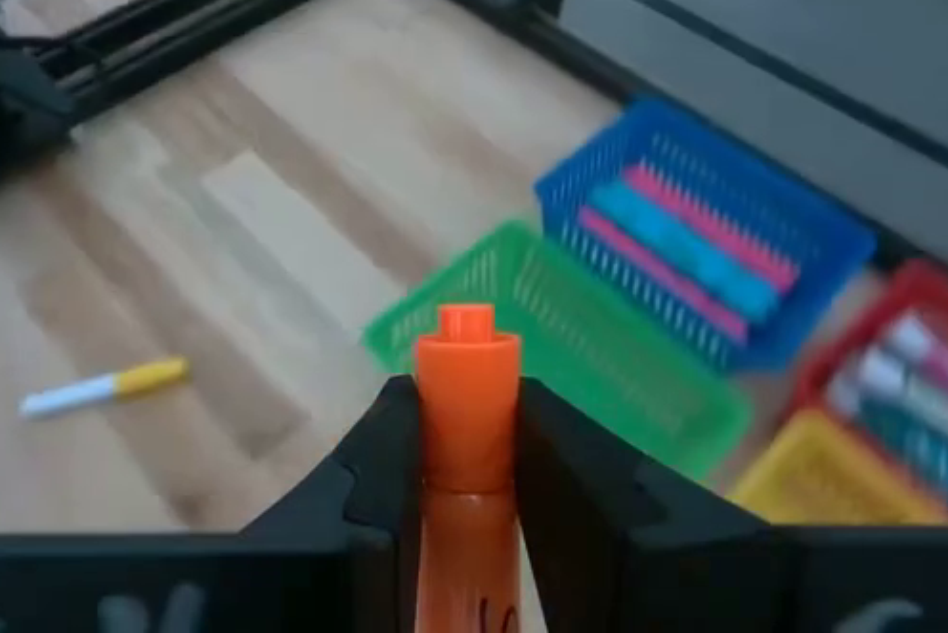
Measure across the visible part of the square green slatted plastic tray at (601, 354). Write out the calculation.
True size ≈ 15.9 cm
Edges: (423, 285), (743, 398)
Size in the image = √((743 − 423)² + (398 − 285)²) = 339 px
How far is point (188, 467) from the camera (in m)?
0.323
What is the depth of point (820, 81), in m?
1.740
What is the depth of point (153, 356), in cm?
35.6
